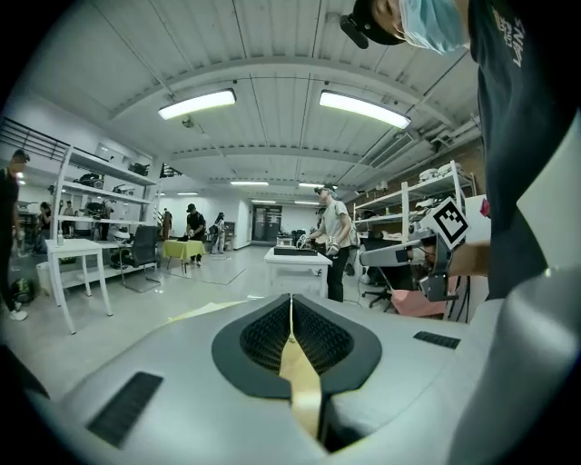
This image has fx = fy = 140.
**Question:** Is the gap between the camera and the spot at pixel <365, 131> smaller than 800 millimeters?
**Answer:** no

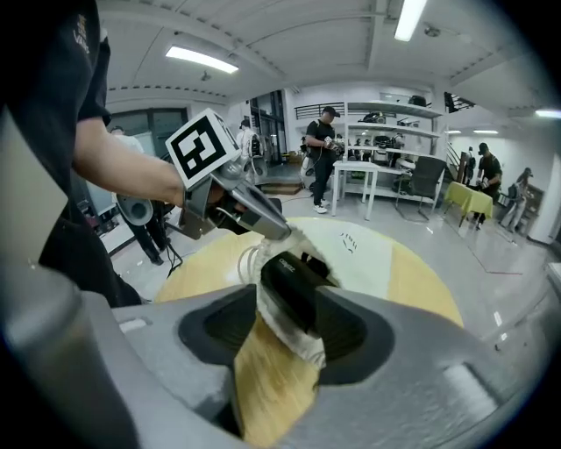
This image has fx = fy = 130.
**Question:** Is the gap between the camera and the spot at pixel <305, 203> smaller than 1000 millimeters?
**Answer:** no

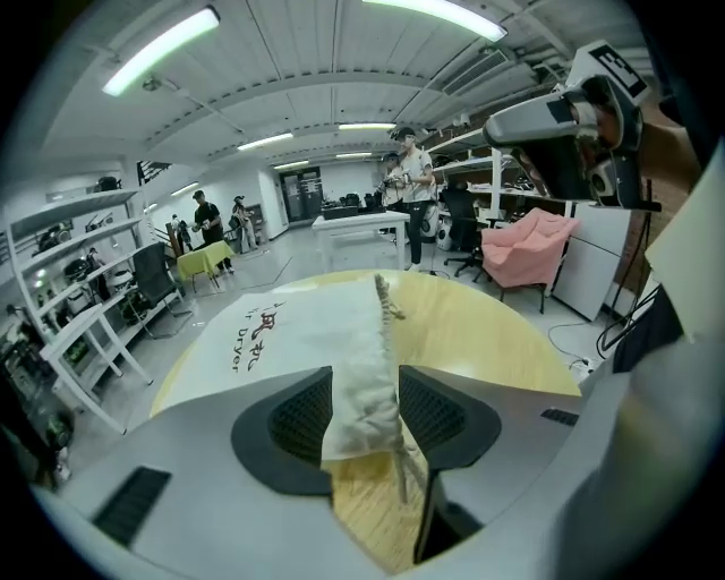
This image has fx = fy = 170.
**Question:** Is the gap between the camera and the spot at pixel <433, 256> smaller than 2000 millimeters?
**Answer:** no

